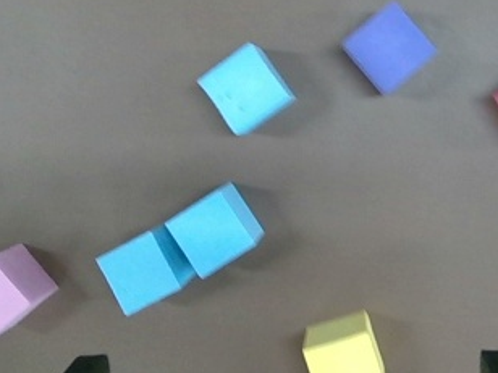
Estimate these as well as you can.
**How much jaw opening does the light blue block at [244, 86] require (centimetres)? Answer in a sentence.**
I'd say 6.3 cm.

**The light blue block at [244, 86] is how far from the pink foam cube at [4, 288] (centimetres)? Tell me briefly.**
Around 29.0 cm, point to point.

